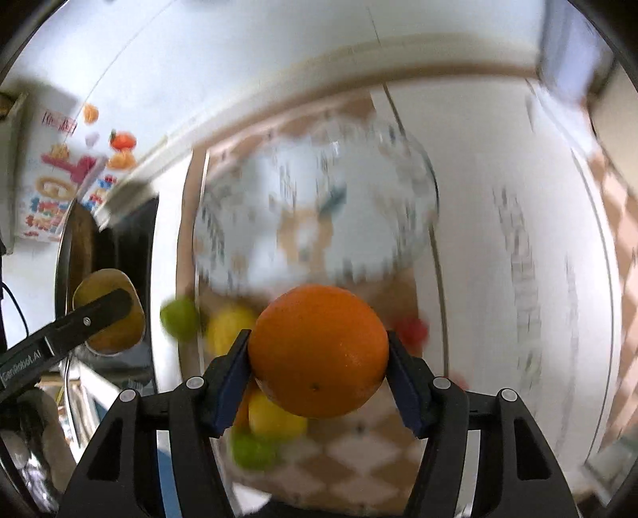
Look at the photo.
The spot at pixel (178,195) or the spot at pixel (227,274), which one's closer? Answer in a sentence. The closer one is the spot at pixel (227,274).
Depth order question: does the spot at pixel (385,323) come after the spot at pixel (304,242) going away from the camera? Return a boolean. False
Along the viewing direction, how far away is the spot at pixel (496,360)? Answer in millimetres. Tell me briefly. 165 mm or so.
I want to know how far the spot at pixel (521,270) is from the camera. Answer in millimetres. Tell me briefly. 166 mm or so.
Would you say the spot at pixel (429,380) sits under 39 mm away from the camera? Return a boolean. False
